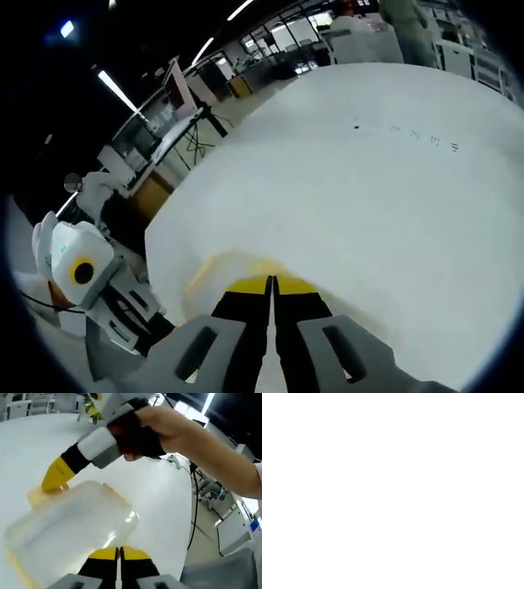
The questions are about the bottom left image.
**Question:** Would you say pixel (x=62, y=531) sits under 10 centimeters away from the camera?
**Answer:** no

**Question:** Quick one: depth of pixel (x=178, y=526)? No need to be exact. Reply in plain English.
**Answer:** 32 centimeters.

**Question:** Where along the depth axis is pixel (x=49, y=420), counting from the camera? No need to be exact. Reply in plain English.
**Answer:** The depth is 53 centimeters.

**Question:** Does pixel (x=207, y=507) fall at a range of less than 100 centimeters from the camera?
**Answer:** no

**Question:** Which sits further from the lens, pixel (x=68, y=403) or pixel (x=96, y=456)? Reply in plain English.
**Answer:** Pixel (x=68, y=403), by depth.

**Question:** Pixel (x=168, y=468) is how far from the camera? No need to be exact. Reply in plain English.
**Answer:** The depth is 67 centimeters.

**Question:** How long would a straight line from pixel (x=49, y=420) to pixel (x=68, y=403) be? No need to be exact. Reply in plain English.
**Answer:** ~186 centimeters

